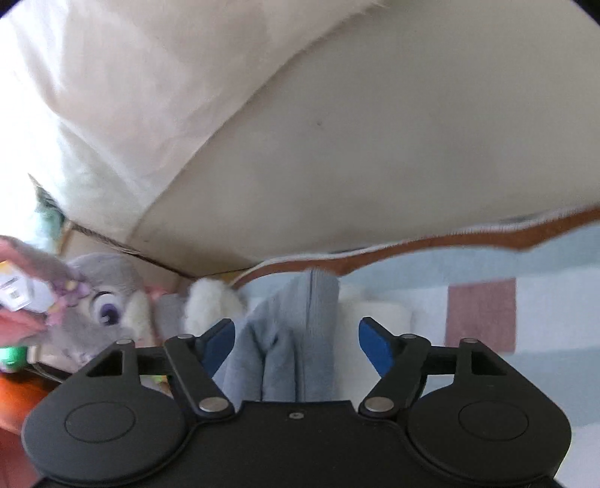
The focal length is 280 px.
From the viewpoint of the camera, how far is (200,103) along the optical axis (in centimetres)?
18.8

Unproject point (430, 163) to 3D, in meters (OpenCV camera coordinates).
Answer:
(0.107, -0.073, 0.191)

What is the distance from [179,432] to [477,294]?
25.0 cm

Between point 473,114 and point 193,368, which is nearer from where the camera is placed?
point 193,368

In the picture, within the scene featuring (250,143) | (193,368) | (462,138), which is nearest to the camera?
(193,368)

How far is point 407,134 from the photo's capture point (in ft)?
0.576

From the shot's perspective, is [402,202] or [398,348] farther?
[402,202]

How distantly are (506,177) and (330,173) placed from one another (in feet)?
0.512

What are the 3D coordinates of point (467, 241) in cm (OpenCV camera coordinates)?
(16.8, -1.3, 23.2)

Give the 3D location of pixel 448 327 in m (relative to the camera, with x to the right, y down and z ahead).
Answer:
(0.140, 0.065, 0.218)

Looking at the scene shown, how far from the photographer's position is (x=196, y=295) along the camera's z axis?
1.241ft

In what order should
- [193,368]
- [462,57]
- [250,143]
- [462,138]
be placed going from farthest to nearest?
1. [250,143]
2. [462,138]
3. [462,57]
4. [193,368]

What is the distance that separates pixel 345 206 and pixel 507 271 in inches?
6.77

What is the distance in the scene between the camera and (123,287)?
340mm

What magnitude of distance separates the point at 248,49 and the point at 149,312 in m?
0.353

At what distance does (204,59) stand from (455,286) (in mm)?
281

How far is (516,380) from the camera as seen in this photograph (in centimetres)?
5.3

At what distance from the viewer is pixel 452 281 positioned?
0.232 meters

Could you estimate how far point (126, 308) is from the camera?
333 millimetres

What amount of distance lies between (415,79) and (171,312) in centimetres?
40.7

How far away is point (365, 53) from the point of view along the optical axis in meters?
0.127

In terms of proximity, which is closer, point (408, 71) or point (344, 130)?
point (408, 71)

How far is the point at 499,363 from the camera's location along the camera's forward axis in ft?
0.213
